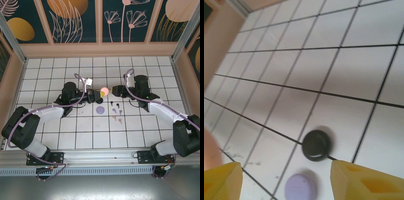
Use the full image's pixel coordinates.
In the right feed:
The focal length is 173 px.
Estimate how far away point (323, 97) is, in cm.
31.0
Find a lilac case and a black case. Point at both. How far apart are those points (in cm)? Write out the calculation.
Lilac case: pixel (300, 190), depth ≈ 24.4 cm
Black case: pixel (317, 145), depth ≈ 25.8 cm
Difference across the image ≈ 6.7 cm
Depth difference = 25.8 - 24.4 = 1.4 cm
Total distance = √(difference across the image² + depth difference²) = √(6.7² + 1.4²) = 6.8 cm
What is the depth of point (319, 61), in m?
0.354
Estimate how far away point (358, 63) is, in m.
0.294
